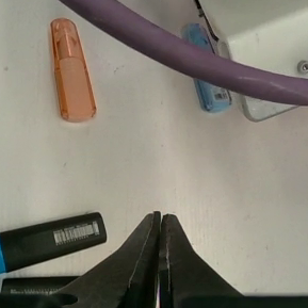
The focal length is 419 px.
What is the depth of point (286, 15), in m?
0.18
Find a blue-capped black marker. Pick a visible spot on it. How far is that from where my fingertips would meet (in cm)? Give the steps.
Where the fingertips would meet: pixel (160, 225), depth ≈ 14.9 cm
Blue-capped black marker: pixel (29, 245), depth ≈ 28.3 cm
Ahead = object depth − fingertip depth = 28.3 − 14.9 = 13.4 cm
Right of the fingertips ≈ -9.5 cm
Down from the fingertips ≈ 2.9 cm
Straight-line distance = √(ahead² + right² + down²) = √(13.4² + (-9.5)² + 2.9²) = 16.7 cm
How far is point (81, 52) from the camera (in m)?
0.33
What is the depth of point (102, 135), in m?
0.34
